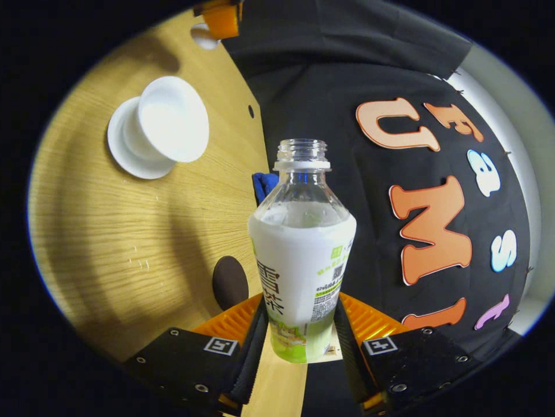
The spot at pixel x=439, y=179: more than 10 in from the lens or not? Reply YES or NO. YES.
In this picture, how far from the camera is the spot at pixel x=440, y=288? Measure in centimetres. 36.9 cm.
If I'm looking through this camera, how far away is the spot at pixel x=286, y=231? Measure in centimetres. 8.0 cm.
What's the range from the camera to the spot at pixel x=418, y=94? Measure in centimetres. 51.6 cm.
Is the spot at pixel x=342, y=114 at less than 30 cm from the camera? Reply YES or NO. NO.
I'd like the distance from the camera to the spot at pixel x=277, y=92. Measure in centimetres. 63.2 cm.
